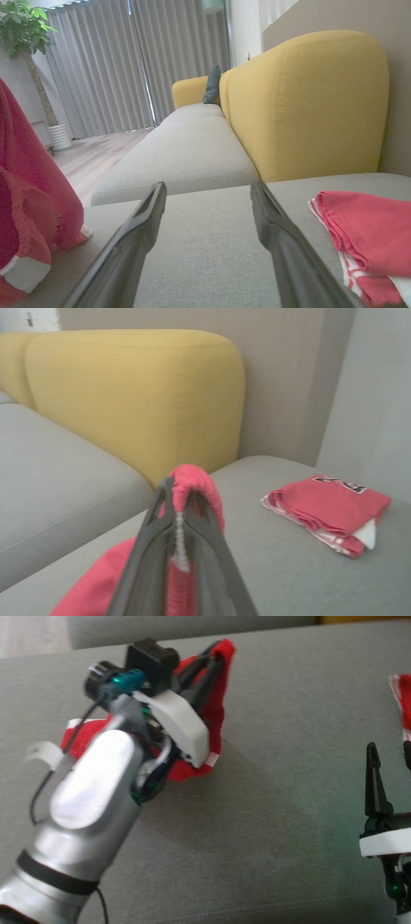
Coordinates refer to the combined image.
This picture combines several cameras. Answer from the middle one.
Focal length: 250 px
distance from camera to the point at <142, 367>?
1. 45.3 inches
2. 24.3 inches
2.
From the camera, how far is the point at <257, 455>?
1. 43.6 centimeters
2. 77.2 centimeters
2.
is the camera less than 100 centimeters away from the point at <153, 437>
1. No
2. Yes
2.
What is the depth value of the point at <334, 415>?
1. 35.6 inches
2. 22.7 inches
1.
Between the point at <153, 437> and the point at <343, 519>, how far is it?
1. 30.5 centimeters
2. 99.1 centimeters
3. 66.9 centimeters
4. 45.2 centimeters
4.
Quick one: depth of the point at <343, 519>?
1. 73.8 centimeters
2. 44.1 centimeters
2.
